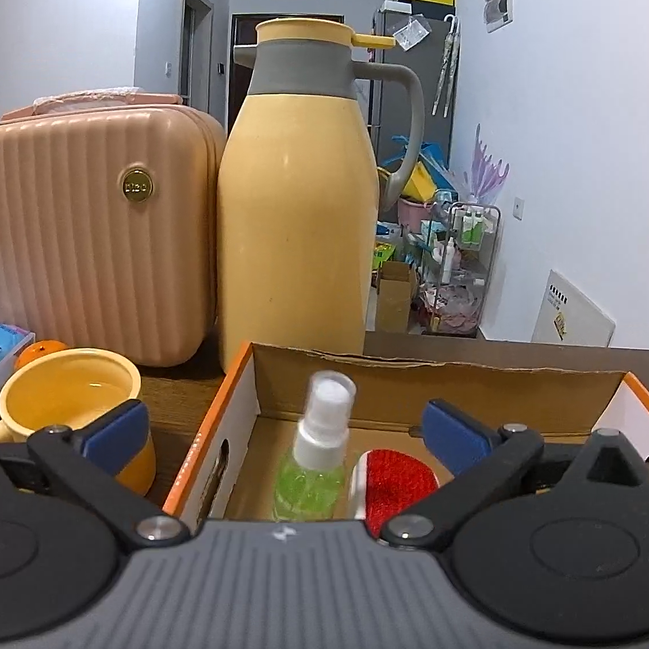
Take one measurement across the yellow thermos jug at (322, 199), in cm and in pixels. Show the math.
Physical size ≈ 14.4 cm
Edge pixels: (218, 187), (388, 208)
Size in the image = √((388 − 218)² + (208 − 187)²) = 171 px
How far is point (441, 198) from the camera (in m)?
2.05
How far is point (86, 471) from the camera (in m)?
0.07
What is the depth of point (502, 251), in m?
1.74
